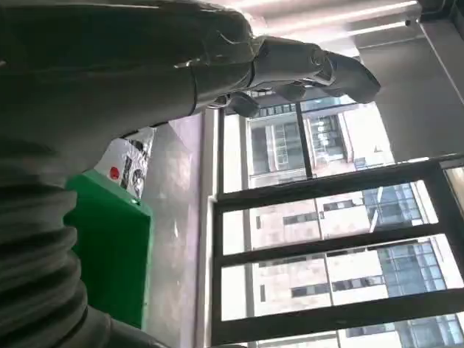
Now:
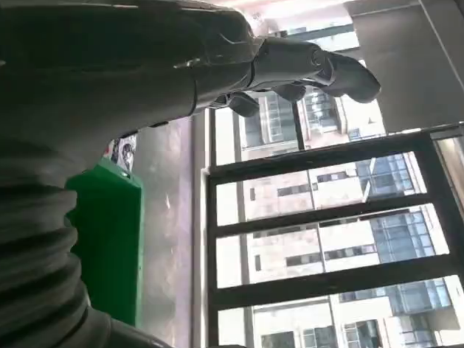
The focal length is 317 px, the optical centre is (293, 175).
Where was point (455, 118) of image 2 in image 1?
[463, 147]
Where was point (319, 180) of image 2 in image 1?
[325, 208]
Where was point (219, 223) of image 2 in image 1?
[225, 252]
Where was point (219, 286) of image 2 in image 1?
[223, 319]
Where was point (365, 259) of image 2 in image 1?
[373, 290]
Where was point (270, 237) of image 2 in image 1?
[275, 266]
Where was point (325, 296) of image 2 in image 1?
[333, 330]
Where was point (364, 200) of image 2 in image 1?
[371, 229]
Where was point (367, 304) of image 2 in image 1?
[376, 338]
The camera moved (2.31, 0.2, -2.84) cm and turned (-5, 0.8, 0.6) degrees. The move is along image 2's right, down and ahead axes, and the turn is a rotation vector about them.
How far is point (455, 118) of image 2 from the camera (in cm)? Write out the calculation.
In image 1: (463, 147)
Lens distortion: small
With the camera's turn undone = (463, 147) rotated by (5, -0.8, -0.6) degrees = (459, 117)
Shift in x = 459 - 455 = 4 px, too small to triangulate
Depth by eye: about 270.0 cm
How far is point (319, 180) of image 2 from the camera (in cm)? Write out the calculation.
In image 1: (325, 208)
Lens distortion: small
With the camera's turn undone = (325, 208) rotated by (5, -0.8, -0.6) degrees = (321, 180)
Shift in x = 321 - 319 = 2 px, too small to triangulate
Depth by eye: about 278.8 cm
